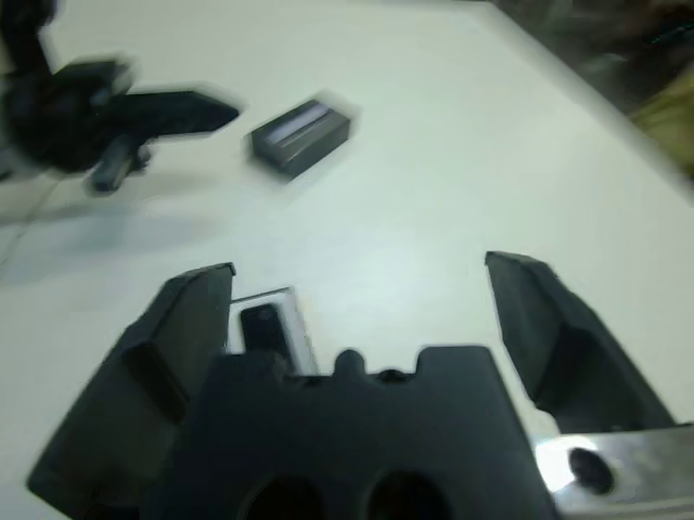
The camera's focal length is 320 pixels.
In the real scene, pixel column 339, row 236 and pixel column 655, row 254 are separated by 339 mm, point to point.
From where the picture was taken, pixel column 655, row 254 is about 339 mm away.
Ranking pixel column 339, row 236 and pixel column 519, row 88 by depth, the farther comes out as pixel column 519, row 88.
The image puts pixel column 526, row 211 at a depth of 344 mm.
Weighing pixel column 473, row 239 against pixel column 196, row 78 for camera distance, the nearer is pixel column 473, row 239.
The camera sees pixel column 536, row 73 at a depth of 530 mm.
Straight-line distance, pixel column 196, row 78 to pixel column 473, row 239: 375 mm.
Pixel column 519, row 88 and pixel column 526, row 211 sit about 277 mm from each other.
